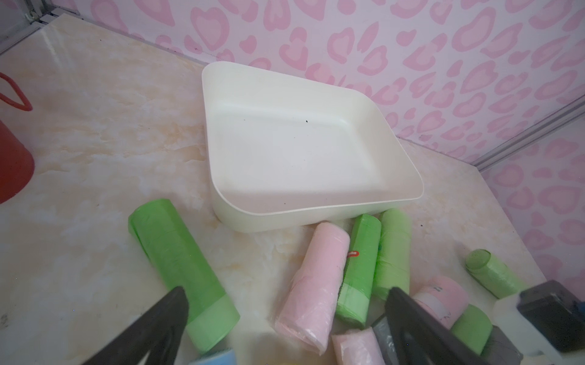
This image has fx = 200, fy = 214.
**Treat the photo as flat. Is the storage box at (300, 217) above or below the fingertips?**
above

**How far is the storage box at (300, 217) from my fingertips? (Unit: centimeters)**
17.1

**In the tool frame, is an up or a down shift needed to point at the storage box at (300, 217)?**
down

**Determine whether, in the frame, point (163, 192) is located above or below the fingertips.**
above

